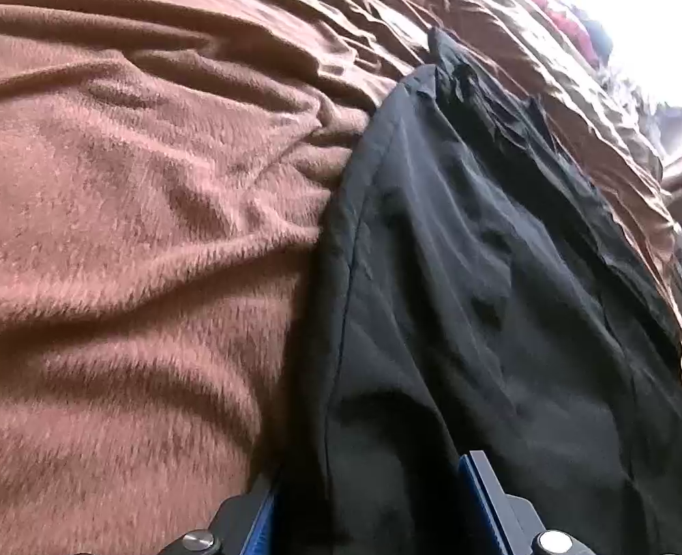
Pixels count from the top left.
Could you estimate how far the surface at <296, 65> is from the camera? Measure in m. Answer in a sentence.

The surface at <296, 65> sits 0.223 m from the camera.

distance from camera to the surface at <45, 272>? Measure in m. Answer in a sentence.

The distance between the lens and the surface at <45, 272> is 0.092 m.

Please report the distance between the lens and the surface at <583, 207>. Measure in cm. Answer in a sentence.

The z-distance from the camera to the surface at <583, 207> is 47.5 cm.

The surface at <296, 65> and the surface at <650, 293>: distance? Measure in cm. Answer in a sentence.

Measured point to point, the surface at <296, 65> and the surface at <650, 293> are 50.5 cm apart.

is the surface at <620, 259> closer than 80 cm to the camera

yes

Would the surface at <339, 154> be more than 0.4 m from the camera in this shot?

no

